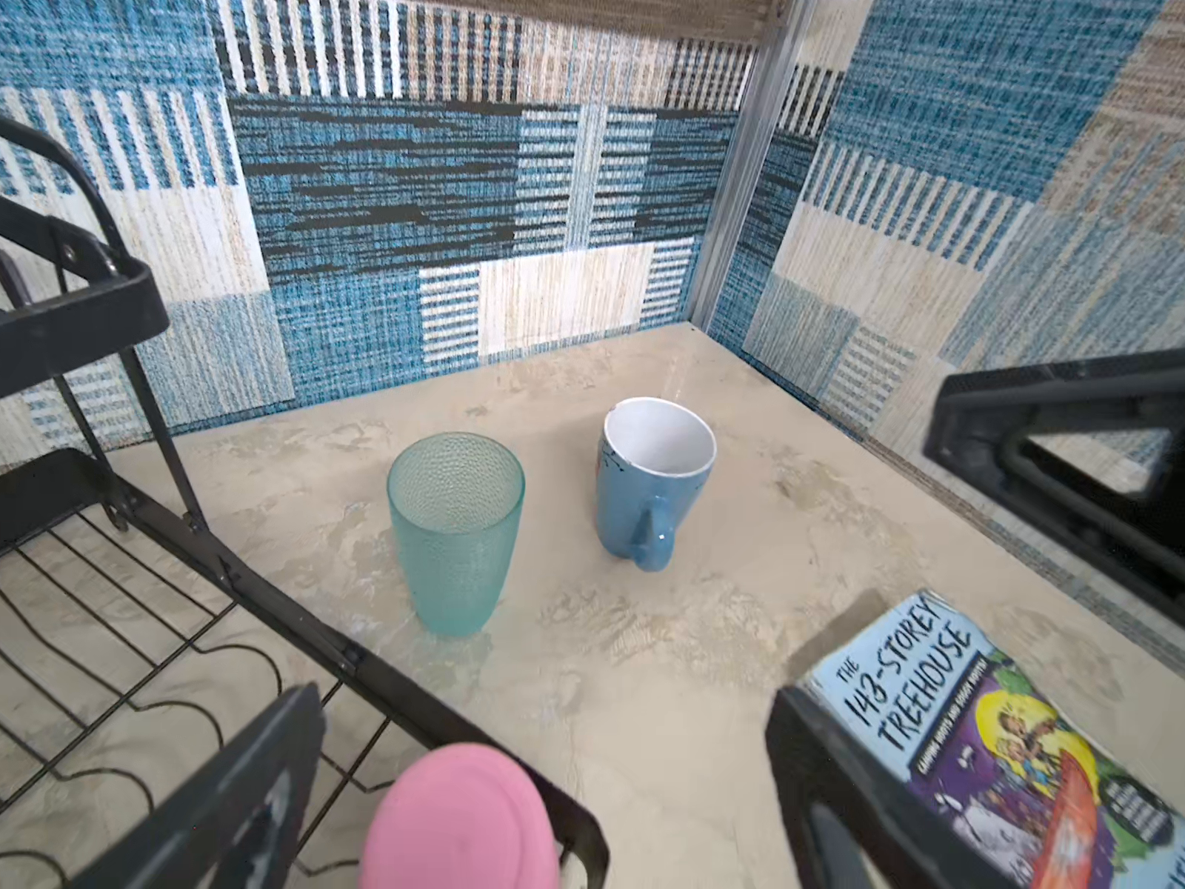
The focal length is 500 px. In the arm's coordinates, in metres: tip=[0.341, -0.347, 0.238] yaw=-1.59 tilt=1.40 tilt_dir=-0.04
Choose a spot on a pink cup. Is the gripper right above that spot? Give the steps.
Pink cup: at (458, 816)
Where the gripper would land: (510, 867)
Offset right in the picture ≈ -0.017 m
Offset up in the picture ≈ 0.012 m
Picture right, in the arm's axes = (cos(yaw), sin(yaw)) = (cos(-1.59), sin(-1.59)) = (-0.019, -1.000)
Picture up, in the arm's axes = (-sin(yaw), cos(yaw)) = (1.000, -0.019)
Move = offset right × picture right + offset up × picture up = -0.017 × (-0.019, -1.000) + 0.012 × (1.000, -0.019) = (0.012, 0.017) m
Target = tip + move = (0.341, -0.347) + (0.012, 0.017) = (0.353, -0.330) m
Length of the move = √(0.012² + 0.017²) = 0.021 m
Lined up (within 0.02 m)? 0.021 ≥ 0.02, so no
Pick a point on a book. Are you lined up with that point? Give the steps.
Book: at (975, 738)
Where the gripper would land: (510, 867)
Offset right in the picture ≈ 0.281 m
Offset up in the picture ≈ 0.089 m
Picture right, in the arm's axes = (cos(yaw), sin(yaw)) = (cos(-1.59), sin(-1.59)) = (-0.019, -1.000)
Picture up, in the arm's axes = (-sin(yaw), cos(yaw)) = (1.000, -0.019)
Move = offset right × picture right + offset up × picture up = 0.281 × (-0.019, -1.000) + 0.089 × (1.000, -0.019) = (0.084, -0.283) m
Target = tip + move = (0.341, -0.347) + (0.084, -0.283) = (0.425, -0.630) m
Length of the move = √(0.084² + (-0.283)²) = 0.295 m
Lined up (within 0.02 m)? 0.295 ≥ 0.02, so no
